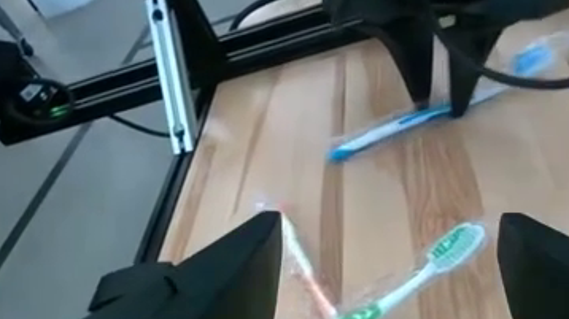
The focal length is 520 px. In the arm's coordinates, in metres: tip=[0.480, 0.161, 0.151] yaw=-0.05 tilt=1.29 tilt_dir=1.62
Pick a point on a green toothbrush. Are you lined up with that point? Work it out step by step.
Green toothbrush: pixel (453, 251)
Going straight down, the gripper lands: below the picture
Gap right in the picture ≈ 0.002 m
Gap up in the picture ≈ 0.094 m
Picture right, in the arm's axes = (cos(yaw), sin(yaw)) = (cos(-0.05), sin(-0.05)) = (0.999, -0.050)
Picture up, in the arm's axes = (-sin(yaw), cos(yaw)) = (0.050, 0.999)
Move = gap right × picture right + gap up × picture up = 0.002 × (0.999, -0.050) + 0.094 × (0.050, 0.999) = (0.007, 0.094) m
New position = tip + move = (0.480, 0.161) + (0.007, 0.094) = (0.487, 0.255) m
Length of the move = √(0.007² + 0.094²) = 0.094 m
Lined up (within 0.02 m)? 0.094 ≥ 0.02, so no
